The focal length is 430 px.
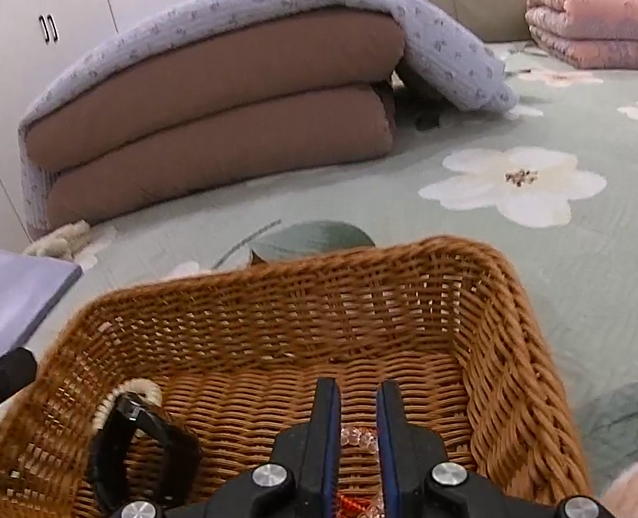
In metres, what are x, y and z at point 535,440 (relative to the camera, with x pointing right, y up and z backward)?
(0.074, -0.062, -0.124)

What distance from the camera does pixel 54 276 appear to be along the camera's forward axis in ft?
1.574

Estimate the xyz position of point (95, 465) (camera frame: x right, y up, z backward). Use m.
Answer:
(-0.117, -0.102, -0.178)

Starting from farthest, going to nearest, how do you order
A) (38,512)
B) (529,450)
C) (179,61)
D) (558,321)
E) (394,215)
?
(179,61) → (394,215) → (558,321) → (38,512) → (529,450)

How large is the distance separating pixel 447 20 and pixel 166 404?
562 millimetres

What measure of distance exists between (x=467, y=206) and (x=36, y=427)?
396 millimetres

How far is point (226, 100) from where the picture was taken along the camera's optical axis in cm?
55.9

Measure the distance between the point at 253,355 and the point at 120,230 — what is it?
17.26 inches

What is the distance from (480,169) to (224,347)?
346 mm

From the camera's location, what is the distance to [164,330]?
0.279 meters

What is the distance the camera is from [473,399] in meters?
0.193

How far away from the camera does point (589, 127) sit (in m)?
0.500

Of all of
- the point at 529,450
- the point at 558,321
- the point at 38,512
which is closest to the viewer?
the point at 529,450

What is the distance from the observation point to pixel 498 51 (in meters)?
1.185

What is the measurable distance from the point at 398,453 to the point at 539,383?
83 mm

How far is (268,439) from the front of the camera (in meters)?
0.210

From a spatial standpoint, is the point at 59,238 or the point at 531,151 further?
the point at 59,238

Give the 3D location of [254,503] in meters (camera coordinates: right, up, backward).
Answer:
(-0.013, -0.044, -0.069)

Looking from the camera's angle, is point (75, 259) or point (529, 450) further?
point (75, 259)

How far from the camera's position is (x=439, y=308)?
0.762ft

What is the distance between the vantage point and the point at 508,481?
0.441ft

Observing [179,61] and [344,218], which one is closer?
[344,218]

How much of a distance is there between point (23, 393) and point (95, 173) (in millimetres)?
499
